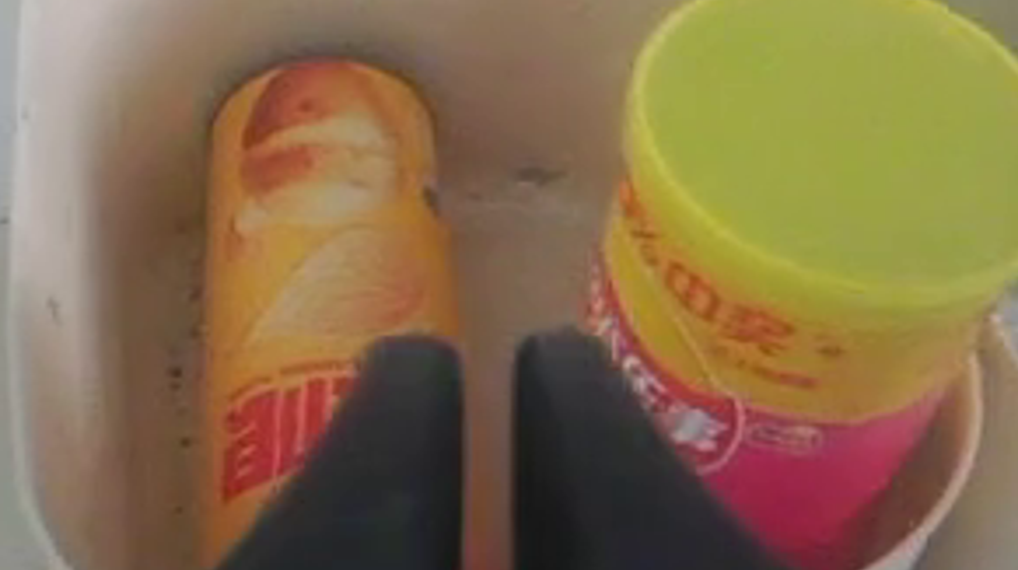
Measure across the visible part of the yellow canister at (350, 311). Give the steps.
Physical size ≈ 6.4 cm
Endpoints: (204, 311), (456, 311)
Size in pixels = 456 - 204 = 252 px
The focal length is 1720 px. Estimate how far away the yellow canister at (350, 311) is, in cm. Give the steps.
Depth = focal length * physical size / size in pixels = 1720 * 6.4 / 252 = 43.7 cm
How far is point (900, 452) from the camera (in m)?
0.283
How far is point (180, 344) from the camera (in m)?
0.483
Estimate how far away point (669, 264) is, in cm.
24.9
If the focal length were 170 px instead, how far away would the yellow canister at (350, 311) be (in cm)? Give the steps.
Depth = focal length * physical size / size in pixels = 170 * 6.4 / 252 = 4.3 cm
